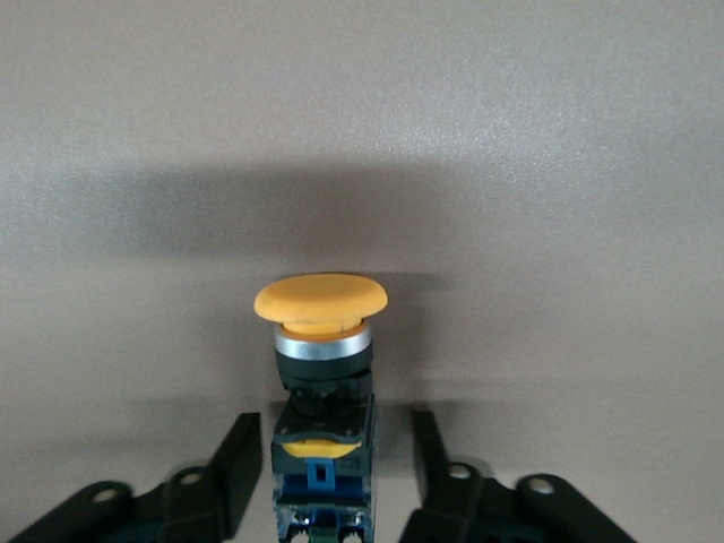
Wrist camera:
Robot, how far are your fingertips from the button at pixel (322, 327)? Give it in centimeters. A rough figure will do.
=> About 6 centimeters straight-line.
